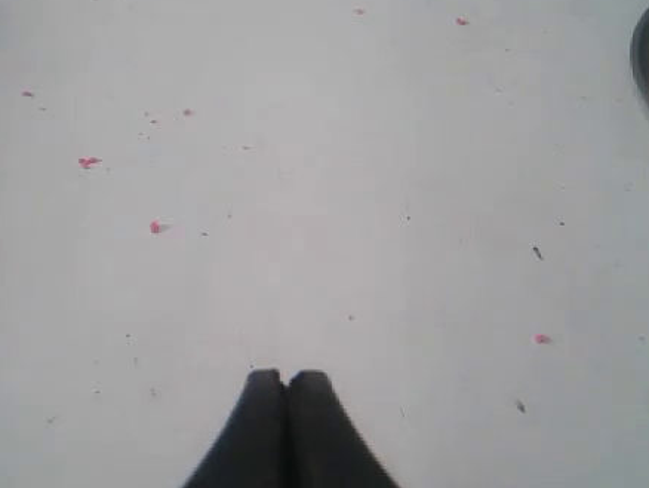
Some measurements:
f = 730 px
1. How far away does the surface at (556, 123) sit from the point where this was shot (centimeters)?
37.7 cm
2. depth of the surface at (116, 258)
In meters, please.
0.308 m
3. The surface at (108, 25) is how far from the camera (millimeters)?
441 mm
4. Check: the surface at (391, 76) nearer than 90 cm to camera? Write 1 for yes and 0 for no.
1
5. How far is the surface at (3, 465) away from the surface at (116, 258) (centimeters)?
9.6 cm
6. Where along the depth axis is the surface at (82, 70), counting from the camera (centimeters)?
40.8 cm
